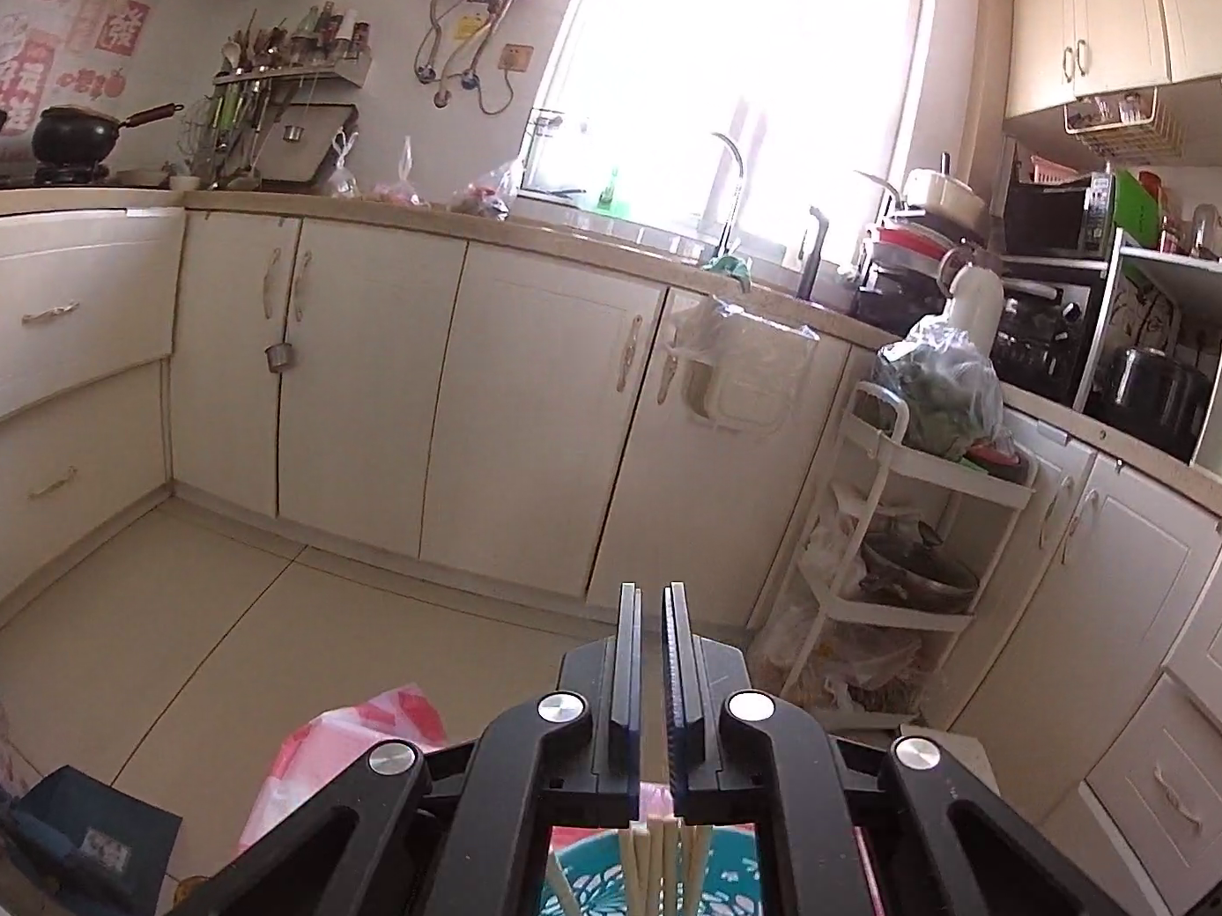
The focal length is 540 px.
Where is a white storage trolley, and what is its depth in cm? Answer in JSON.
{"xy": [903, 561], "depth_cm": 90.8}
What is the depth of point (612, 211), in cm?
142.6
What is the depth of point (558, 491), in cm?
105.4
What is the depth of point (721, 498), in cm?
106.7
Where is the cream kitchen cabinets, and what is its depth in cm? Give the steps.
Pixel: (542, 411)
Endpoints: (437, 396), (624, 444)
Span in the image = √((624 - 437)² + (444 - 396)²) = 193 px
True span ≈ 37.3 cm
Depth = focal length · true span / span in the image = 540 · 37.3 / 193 = 104.4 cm
